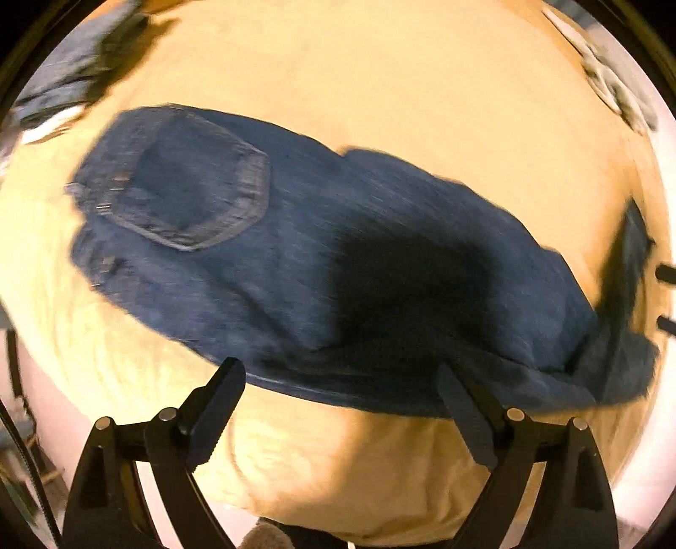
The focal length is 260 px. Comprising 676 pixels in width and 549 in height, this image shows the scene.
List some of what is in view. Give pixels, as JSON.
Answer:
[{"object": "back pocket", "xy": [198, 194]}]

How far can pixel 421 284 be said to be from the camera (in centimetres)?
22.5
